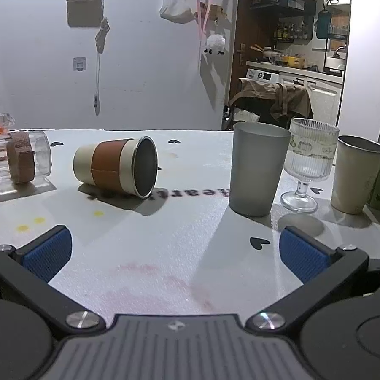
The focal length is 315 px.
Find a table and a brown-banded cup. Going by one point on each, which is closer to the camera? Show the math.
Table: at (176, 269), depth ≈ 29.0 cm
Brown-banded cup: at (117, 165), depth ≈ 39.6 cm
Compare the depths: 29.0 < 39.6
Closer: table
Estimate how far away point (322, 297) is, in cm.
6.7
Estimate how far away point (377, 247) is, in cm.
32.8
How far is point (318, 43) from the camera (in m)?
2.808
